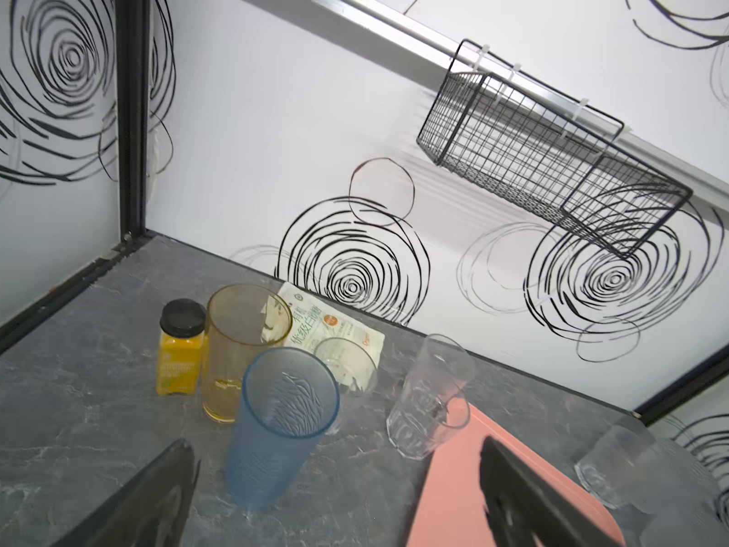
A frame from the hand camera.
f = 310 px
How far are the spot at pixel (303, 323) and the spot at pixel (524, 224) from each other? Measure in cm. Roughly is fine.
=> 44 centimetres
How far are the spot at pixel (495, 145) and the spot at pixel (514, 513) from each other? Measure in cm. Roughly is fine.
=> 53 centimetres
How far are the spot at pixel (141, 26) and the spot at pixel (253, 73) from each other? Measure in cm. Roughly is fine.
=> 16 centimetres
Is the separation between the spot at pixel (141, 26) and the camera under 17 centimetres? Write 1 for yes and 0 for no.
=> 0
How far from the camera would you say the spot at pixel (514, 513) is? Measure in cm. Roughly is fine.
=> 8 centimetres
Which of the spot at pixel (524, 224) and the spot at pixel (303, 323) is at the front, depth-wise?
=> the spot at pixel (303, 323)
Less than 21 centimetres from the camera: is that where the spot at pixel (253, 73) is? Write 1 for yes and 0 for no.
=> 0
